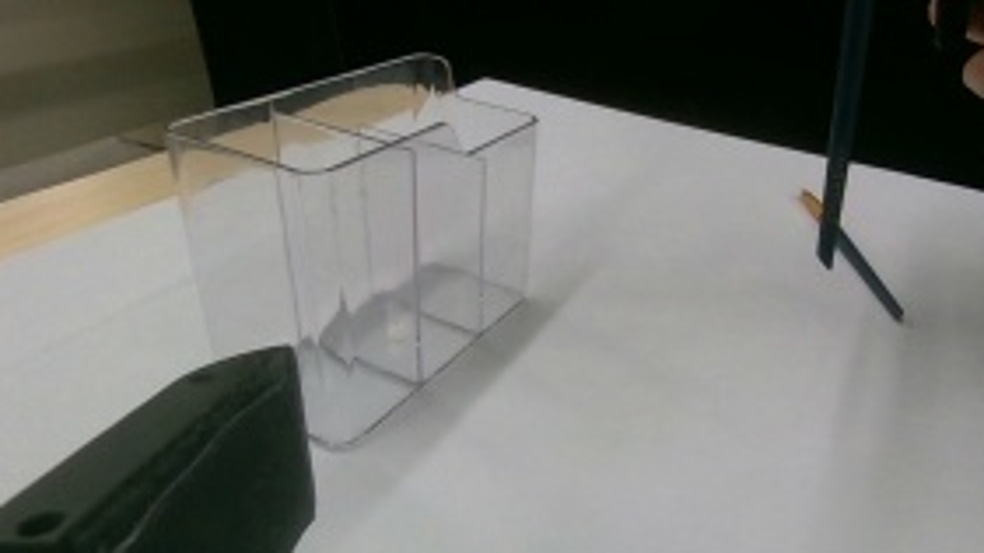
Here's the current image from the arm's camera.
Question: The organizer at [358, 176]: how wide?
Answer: Around 5.1 in, I'd say.

